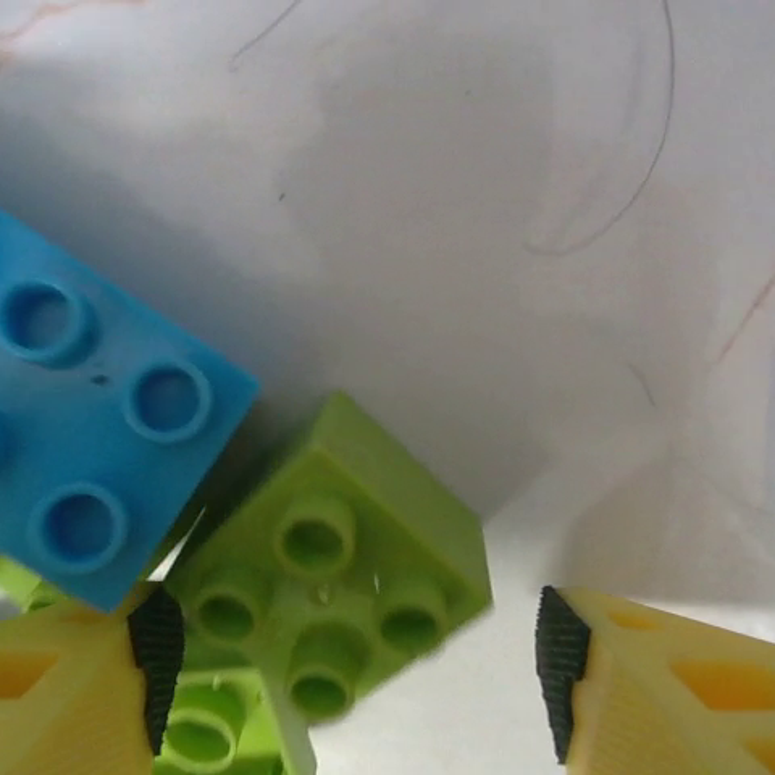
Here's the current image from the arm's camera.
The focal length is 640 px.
grip width for the green brick at pixel column 346, row 565 = 0.04m
camera depth of the green brick at pixel column 346, row 565 = 0.08m
spatial distance the blue brick at pixel column 29, row 404 to the green brick at pixel column 346, row 565 = 0.04m
